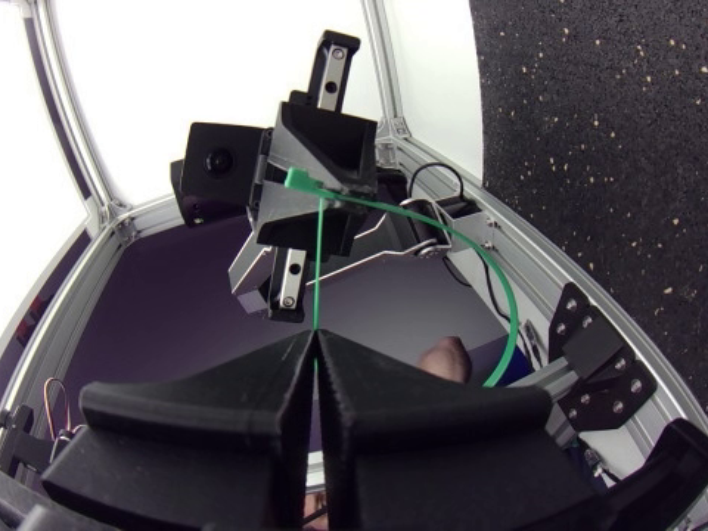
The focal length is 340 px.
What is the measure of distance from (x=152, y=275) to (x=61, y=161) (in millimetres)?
1430

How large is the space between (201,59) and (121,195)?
1.315 ft

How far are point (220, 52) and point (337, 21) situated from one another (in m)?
0.270

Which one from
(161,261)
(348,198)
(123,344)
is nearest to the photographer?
(348,198)

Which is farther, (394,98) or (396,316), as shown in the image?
(396,316)

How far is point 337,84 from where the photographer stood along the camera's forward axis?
154mm

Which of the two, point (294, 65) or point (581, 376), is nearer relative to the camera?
point (581, 376)

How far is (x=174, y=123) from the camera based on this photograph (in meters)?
0.643

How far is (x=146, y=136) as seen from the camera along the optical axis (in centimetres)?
63.7

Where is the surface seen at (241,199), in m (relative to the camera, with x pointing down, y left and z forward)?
(-0.038, 0.065, 0.182)

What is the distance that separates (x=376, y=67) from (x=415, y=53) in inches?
5.66

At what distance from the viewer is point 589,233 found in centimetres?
29.0

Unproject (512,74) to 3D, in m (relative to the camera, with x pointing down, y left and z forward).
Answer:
(-0.218, -0.192, 0.315)

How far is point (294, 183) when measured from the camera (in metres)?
0.086

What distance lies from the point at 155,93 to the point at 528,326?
2.856 ft

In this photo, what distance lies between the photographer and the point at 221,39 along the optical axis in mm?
565

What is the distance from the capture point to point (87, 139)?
57.6 centimetres

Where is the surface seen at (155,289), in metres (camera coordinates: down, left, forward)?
(0.155, 1.143, 1.701)

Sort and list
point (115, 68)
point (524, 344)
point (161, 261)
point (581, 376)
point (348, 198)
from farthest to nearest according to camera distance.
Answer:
point (161, 261)
point (115, 68)
point (524, 344)
point (581, 376)
point (348, 198)

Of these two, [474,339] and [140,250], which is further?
[140,250]

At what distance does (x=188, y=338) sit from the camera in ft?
4.816

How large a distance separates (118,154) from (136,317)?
1243 millimetres

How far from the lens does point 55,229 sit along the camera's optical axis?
48.4 cm
